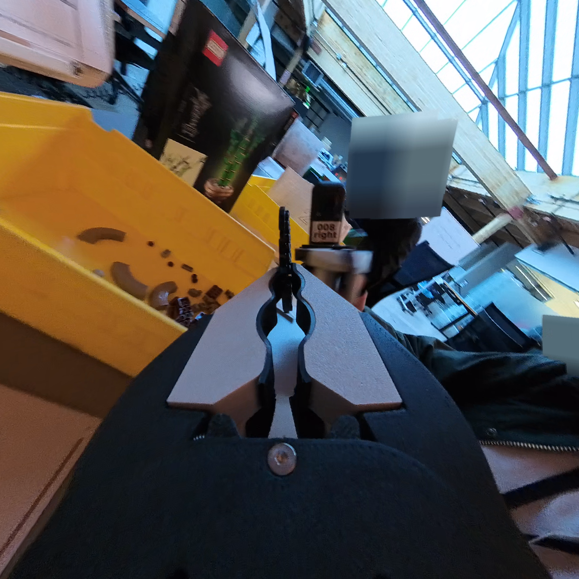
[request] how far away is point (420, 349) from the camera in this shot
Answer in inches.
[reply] Depth: 18.8 inches.
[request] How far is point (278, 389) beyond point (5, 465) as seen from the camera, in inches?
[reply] Just about 7.0 inches.
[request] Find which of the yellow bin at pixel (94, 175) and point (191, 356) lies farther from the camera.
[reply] The more distant is the yellow bin at pixel (94, 175).
